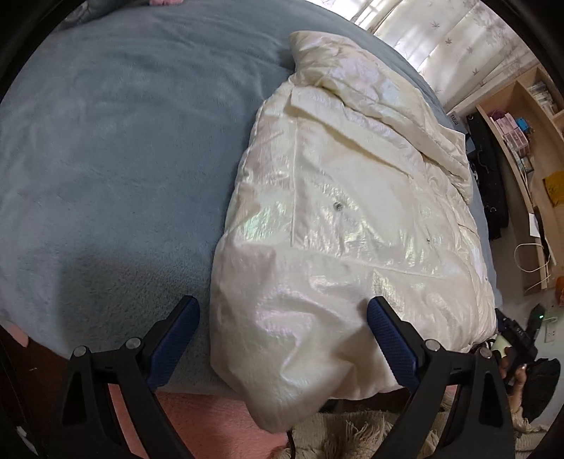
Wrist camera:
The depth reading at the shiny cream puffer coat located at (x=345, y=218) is 145 millimetres.
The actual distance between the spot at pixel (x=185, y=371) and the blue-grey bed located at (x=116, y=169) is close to 144 millimetres.
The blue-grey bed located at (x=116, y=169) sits 121 millimetres from the camera.
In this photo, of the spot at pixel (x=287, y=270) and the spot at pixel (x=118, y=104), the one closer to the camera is the spot at pixel (x=287, y=270).
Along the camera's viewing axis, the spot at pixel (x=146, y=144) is 140 millimetres out.
